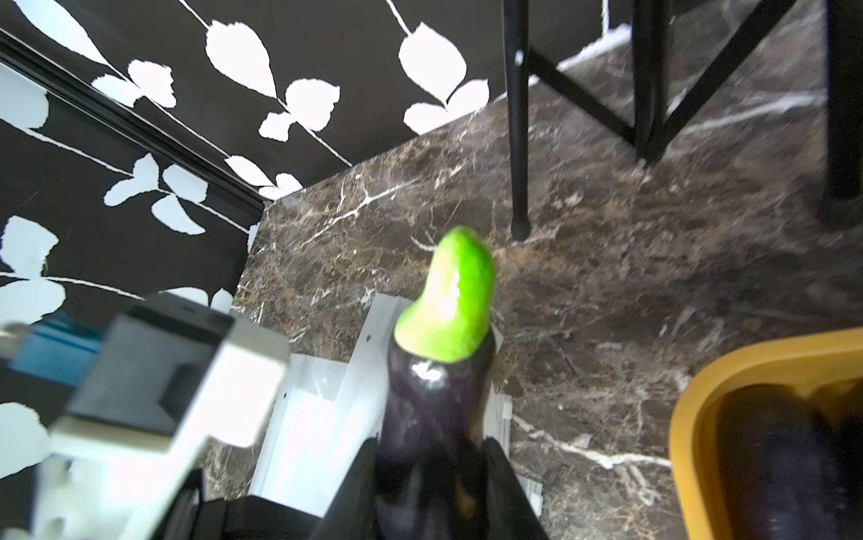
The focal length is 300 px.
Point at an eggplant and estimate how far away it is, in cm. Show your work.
Location: (420, 471)
Edge pixels: (389, 382), (489, 386)
Span in pixels = sqrt((489 - 389)^2 + (386 - 382)^2) = 100 px
Real span: about 2.5 cm
Depth = focal length * real span / span in pixels = 300 * 2.5 / 100 = 7.5 cm
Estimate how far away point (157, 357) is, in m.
0.078
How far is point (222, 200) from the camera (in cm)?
67.4
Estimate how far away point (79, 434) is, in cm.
7.2
